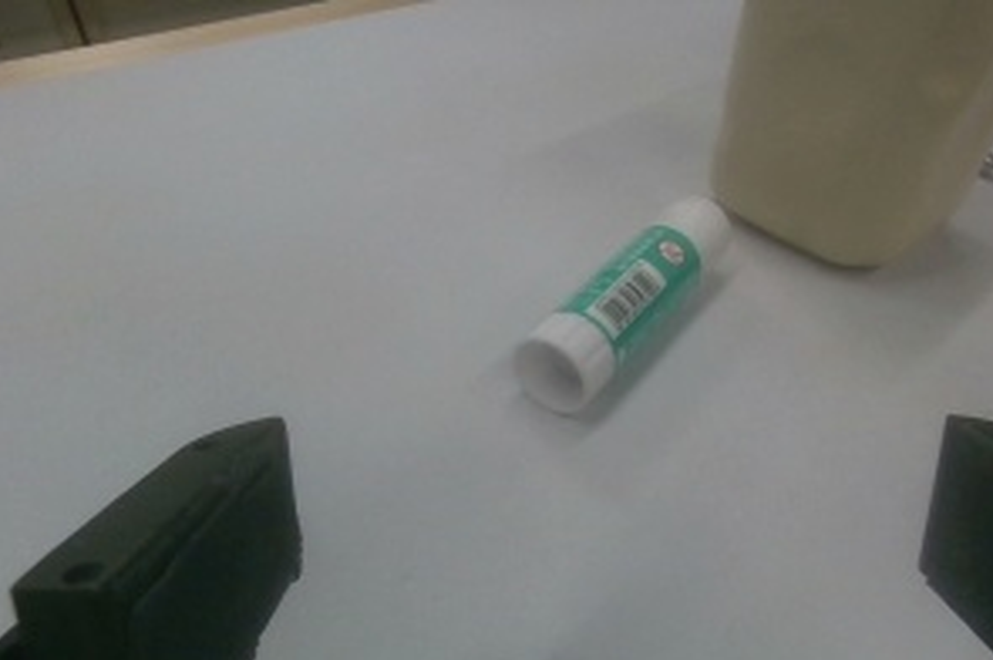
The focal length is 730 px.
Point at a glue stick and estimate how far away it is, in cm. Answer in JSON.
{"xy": [570, 358], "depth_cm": 19.2}
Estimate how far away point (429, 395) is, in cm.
21.0
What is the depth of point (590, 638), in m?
0.160
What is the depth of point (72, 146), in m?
0.306
